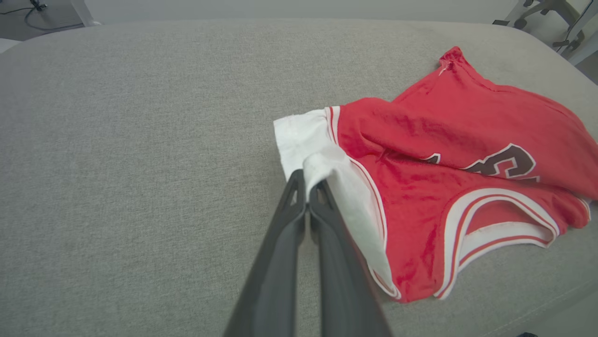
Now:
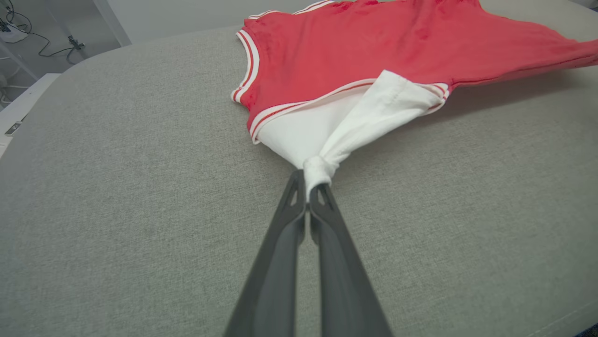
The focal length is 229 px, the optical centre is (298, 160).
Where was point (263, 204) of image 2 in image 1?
[189, 227]
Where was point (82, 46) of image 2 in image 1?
[44, 7]
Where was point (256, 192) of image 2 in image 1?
[185, 214]
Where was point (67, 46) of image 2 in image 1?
[27, 5]
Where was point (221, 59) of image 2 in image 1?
[175, 61]
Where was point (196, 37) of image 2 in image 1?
[154, 29]
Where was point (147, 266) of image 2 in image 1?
[65, 282]
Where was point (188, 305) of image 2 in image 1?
[101, 323]
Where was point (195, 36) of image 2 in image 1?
[153, 28]
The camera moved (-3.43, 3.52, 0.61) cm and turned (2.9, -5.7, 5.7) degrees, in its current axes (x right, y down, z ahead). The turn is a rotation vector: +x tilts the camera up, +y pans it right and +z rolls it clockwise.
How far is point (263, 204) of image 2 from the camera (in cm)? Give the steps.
Same point in image 1: (189, 227)
Lens distortion: small
Without the rotation = (189, 227) rotated by (-2.9, 5.7, -5.7) degrees = (222, 246)
Parallax in y = 246 − 204 = 42 px
Pixels from centre = 246 − 160 = 86 px
Depth = (focal length × move down − pixels from centre × move ahead) ÷ parallax = (229 × 3.52 − 86 × 0.61) ÷ 42 = (806.08 − 52.46) ÷ 42 = 753.62 ÷ 42 = 17.9 cm
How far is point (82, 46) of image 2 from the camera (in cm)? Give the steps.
Same point in image 1: (44, 7)
Lens distortion: too large to triangulate
Depth by eye ≈ 99.4 cm
